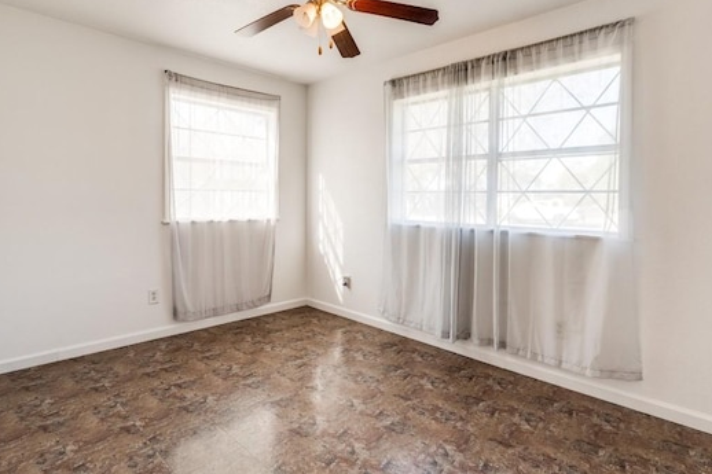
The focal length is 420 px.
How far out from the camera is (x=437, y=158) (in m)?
3.54

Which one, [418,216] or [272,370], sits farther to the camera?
[418,216]

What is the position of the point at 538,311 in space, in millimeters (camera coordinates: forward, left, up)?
(3001, -1284, -518)

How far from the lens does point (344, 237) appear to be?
14.6 ft

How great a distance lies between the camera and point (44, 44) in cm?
295

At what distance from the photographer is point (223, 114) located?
401cm

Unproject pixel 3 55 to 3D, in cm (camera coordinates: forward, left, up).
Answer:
(279, 245, 126)

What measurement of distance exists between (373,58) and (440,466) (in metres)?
3.28

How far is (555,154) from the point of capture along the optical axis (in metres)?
2.84

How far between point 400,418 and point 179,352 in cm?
196

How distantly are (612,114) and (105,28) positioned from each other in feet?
12.2

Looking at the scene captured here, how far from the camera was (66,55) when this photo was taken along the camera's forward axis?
3055 mm

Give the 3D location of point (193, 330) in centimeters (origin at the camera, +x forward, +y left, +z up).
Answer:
(396, 155, -88)

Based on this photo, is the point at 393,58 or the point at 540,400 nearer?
the point at 540,400

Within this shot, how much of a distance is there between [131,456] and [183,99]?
2.89 meters

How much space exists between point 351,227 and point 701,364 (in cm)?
291

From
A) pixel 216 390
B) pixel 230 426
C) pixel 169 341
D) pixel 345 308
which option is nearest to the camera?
pixel 230 426

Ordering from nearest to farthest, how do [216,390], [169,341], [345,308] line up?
[216,390] < [169,341] < [345,308]

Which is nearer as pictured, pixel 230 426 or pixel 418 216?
pixel 230 426

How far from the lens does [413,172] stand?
3721 mm

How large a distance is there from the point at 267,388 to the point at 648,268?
2.52m

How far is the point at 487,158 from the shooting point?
10.4 ft

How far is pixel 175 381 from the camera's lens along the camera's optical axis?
2.91m
